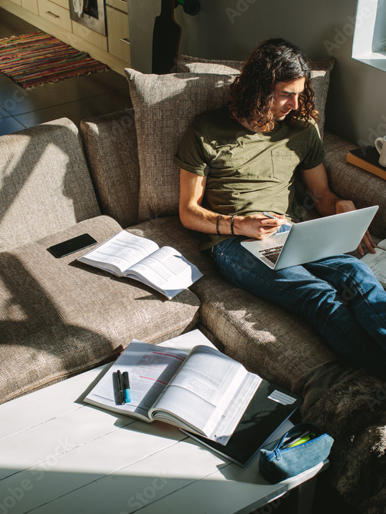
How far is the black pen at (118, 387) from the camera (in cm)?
157.0
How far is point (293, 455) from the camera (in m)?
1.37
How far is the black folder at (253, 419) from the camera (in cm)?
149.3
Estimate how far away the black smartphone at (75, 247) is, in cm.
215.6
